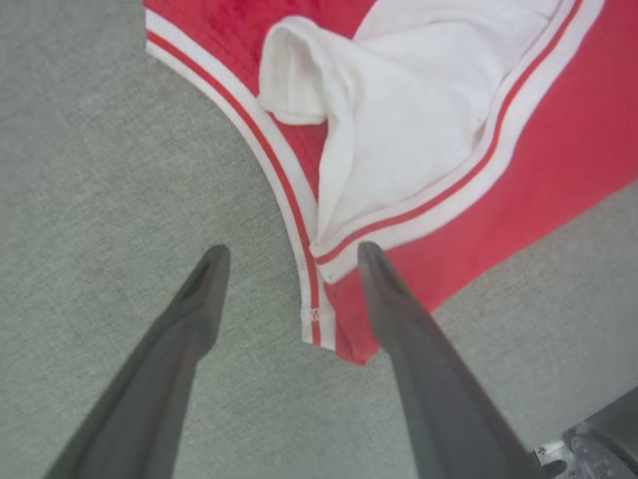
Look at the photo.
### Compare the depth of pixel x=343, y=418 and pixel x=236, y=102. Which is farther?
Pixel x=343, y=418

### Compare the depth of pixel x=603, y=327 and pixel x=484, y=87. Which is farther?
Pixel x=603, y=327

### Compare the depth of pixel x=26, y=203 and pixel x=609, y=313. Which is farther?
Pixel x=609, y=313

